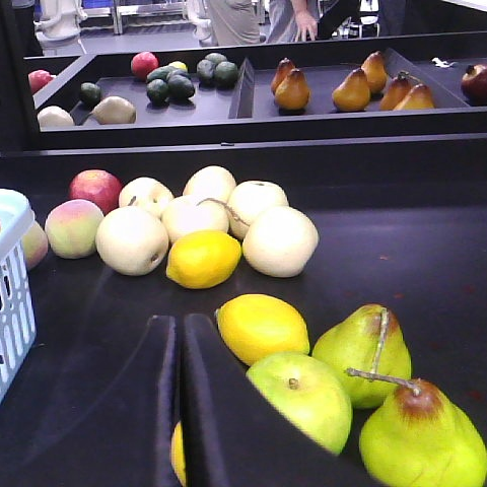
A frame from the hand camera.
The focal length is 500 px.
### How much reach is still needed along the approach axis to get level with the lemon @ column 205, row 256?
roughly 39.8 centimeters

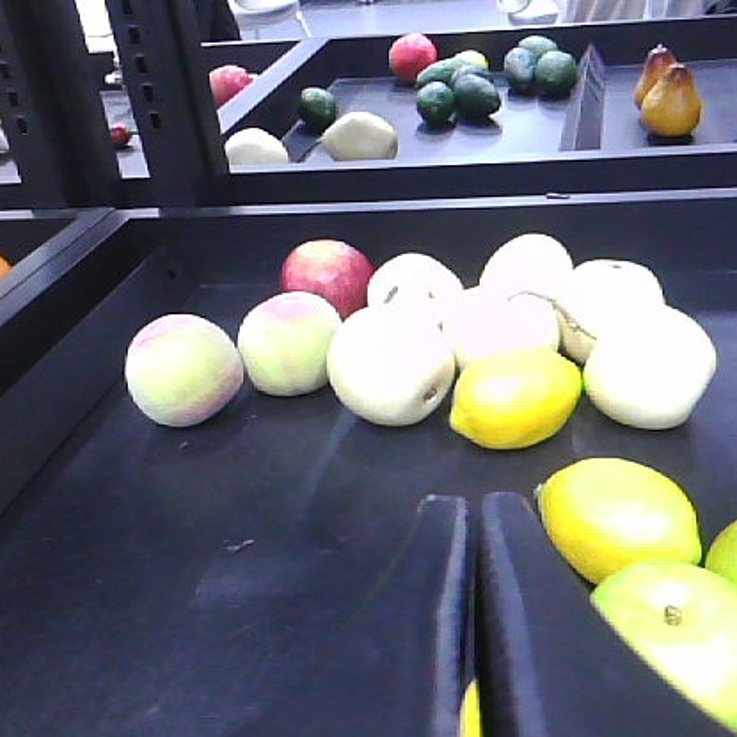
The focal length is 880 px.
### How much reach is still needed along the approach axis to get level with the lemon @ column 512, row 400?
roughly 39.7 centimeters

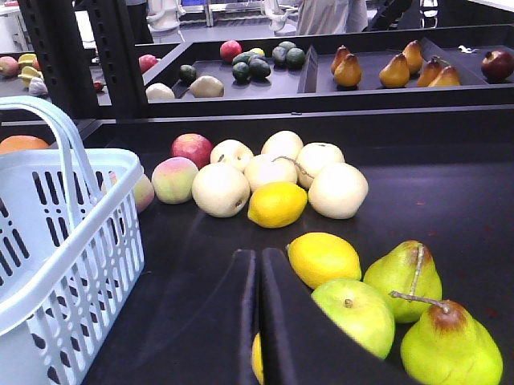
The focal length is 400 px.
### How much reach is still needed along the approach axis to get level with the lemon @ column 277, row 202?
roughly 39.8 centimeters

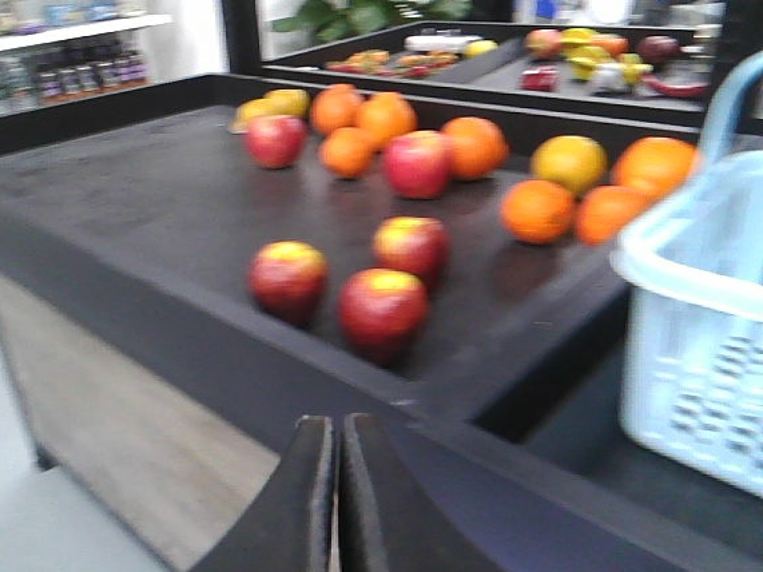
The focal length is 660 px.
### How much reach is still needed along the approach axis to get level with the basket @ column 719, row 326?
roughly 24.9 centimeters

